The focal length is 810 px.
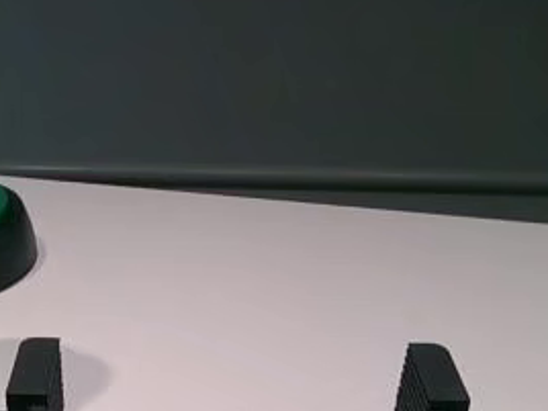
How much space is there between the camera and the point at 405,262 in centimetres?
42.2

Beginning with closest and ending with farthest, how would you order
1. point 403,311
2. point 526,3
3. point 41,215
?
point 403,311 → point 41,215 → point 526,3

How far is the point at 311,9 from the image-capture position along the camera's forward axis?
76.2cm

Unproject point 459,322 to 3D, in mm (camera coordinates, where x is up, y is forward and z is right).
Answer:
(-53, 376, 83)

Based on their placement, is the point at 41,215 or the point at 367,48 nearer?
the point at 41,215

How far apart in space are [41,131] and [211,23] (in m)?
0.223

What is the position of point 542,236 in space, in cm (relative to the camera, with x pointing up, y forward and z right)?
(-1.7, 45.4, 14.4)

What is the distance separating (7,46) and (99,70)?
0.100m

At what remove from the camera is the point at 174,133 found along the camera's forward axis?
2.730 feet

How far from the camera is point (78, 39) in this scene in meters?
0.797

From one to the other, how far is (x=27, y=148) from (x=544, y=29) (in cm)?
52.5

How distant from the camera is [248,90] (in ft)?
2.631

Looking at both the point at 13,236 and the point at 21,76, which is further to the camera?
the point at 21,76

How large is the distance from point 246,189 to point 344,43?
6.95 inches

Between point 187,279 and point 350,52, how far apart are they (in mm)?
436

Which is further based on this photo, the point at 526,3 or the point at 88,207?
the point at 526,3

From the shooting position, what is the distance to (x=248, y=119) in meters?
0.817

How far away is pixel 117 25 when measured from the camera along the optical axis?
78.4 cm

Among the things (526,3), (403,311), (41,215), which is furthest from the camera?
(526,3)

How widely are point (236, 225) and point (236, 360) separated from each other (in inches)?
4.85

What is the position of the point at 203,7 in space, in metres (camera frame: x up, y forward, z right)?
(0.185, 0.767, -0.068)

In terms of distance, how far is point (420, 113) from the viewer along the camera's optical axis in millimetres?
803

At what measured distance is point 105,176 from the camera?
83.2cm
